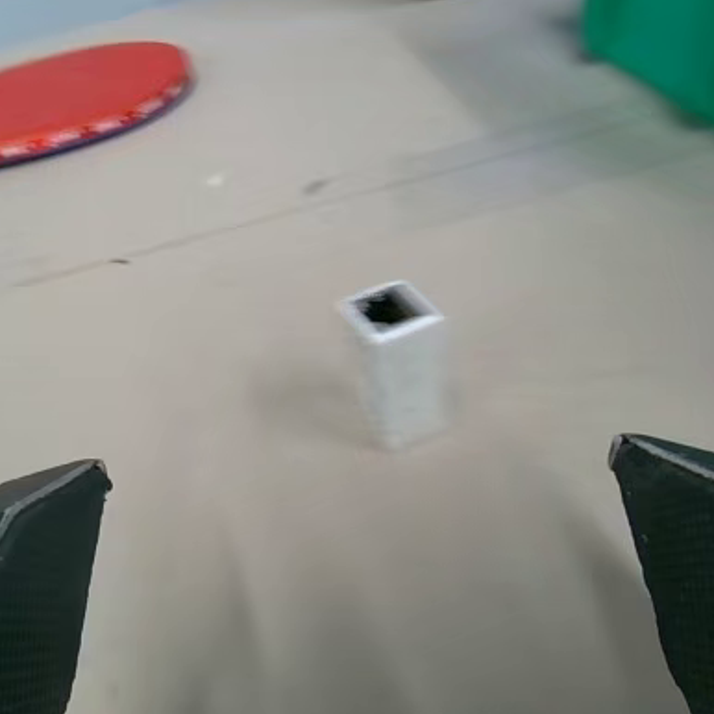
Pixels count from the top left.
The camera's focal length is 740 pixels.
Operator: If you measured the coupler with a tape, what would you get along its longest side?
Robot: around 37 mm
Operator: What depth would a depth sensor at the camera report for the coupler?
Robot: 158 mm.
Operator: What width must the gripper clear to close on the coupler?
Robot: My estimate is 18 mm.
